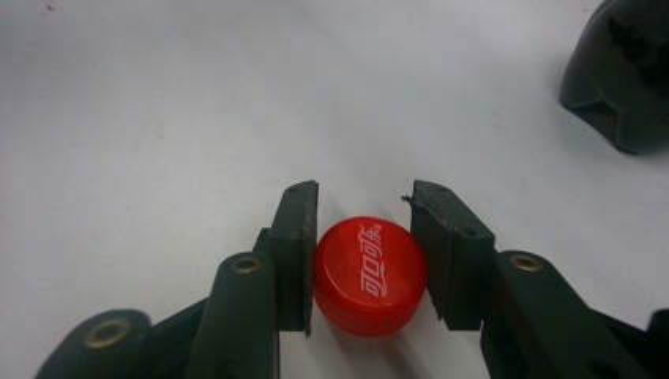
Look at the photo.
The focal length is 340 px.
1. depth from camera for point (485, 68)
5.8 inches
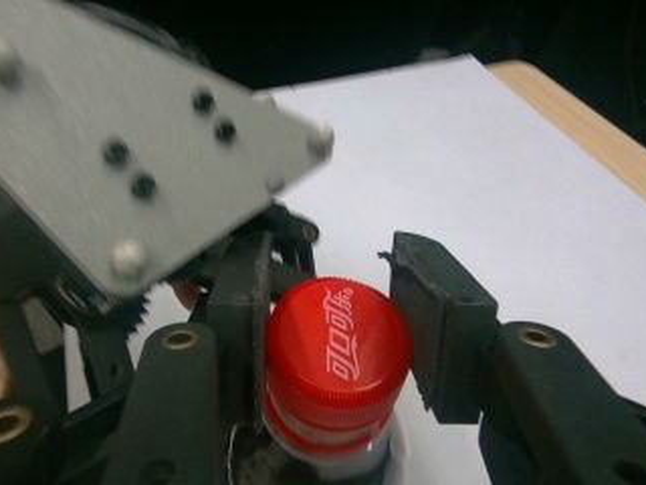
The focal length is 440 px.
2. depth from camera for the red cap near (334, 350)
3.8 inches
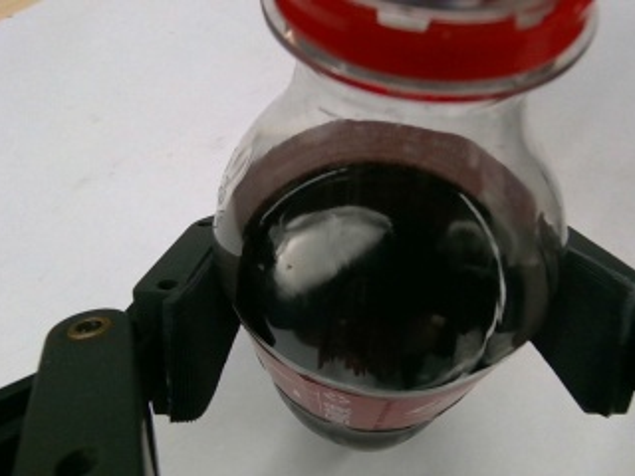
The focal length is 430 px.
3. depth from camera for the cola bottle near (372, 298)
2.5 inches
